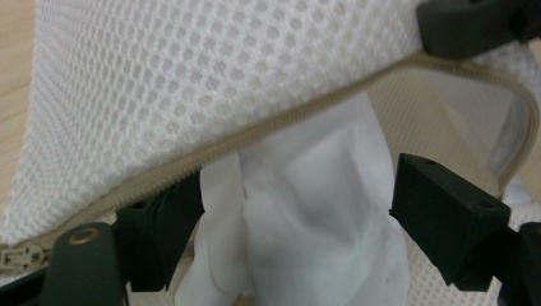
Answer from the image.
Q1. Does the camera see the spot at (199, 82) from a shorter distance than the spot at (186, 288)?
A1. Yes

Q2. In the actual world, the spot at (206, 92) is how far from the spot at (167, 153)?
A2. 19 millimetres

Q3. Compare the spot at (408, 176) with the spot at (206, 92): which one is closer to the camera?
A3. The spot at (206, 92)

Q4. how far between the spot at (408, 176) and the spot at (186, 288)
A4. 127 millimetres

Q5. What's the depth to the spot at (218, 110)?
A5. 69 millimetres

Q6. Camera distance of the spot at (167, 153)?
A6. 72 millimetres

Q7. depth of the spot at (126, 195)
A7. 77 millimetres

